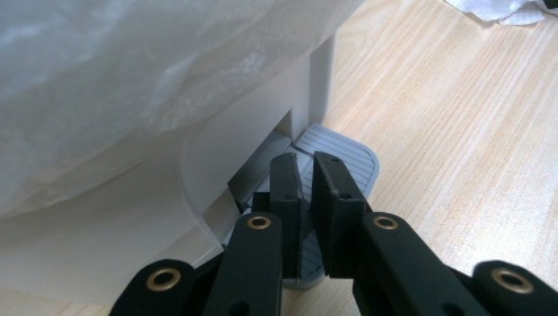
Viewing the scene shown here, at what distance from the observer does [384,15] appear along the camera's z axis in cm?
21.1

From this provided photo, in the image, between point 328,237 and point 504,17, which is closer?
point 328,237

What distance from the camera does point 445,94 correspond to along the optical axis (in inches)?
6.17

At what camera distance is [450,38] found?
18.6 centimetres

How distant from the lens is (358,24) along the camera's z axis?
20.8 cm

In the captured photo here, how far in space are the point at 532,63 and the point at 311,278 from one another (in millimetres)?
178

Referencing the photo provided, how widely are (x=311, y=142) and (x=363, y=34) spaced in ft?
0.40

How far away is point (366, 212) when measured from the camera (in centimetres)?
6.9

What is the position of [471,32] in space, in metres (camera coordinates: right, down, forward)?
(0.128, -0.084, 0.188)

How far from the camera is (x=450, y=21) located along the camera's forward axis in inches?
7.77

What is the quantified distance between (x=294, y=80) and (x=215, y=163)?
3.8 cm

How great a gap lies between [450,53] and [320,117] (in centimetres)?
11.3

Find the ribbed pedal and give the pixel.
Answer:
(342,153)

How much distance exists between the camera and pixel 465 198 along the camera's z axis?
11.9 cm

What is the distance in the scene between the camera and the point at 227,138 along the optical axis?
6.9 cm

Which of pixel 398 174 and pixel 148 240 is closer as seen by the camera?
pixel 148 240

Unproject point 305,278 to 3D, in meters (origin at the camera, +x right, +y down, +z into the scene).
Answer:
(0.009, 0.041, 0.098)

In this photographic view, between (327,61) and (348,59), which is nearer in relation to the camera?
(327,61)
